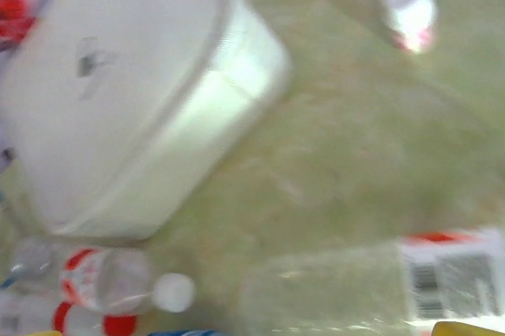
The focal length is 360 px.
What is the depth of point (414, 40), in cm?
25.7
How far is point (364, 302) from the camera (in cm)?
26.3
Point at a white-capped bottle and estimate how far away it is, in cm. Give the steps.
Location: (112, 281)
Edge pixels: (99, 311), (106, 247)
Size in the image = √((106 − 99)² + (311 − 247)²) = 64 px
Actual size ≈ 6.0 cm
Distance = focal length × actual size ÷ size in the image = 360 × 6.0 ÷ 64 = 33.8 cm
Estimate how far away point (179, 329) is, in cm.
34.2
